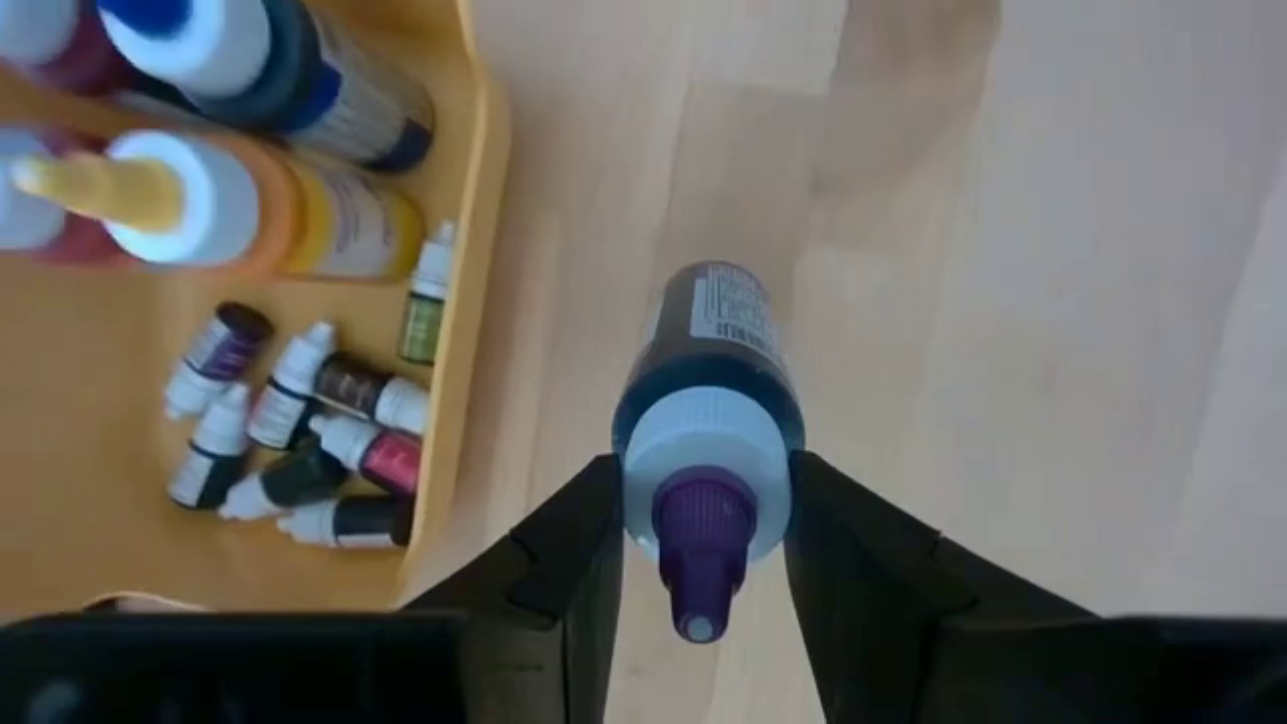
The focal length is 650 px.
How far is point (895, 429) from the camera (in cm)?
22.3
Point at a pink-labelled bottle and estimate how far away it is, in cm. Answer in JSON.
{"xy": [47, 232], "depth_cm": 15.2}
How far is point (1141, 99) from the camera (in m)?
0.20
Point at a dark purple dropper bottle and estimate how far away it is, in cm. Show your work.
Pixel: (704, 509)
Opposite edges: (704, 467), (704, 642)
Size in the image = 642 - 467 = 175 px
Real size ≈ 2.4 cm
Depth = focal length · real size / size in the image = 650 · 2.4 / 175 = 8.9 cm
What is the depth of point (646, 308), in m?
0.23
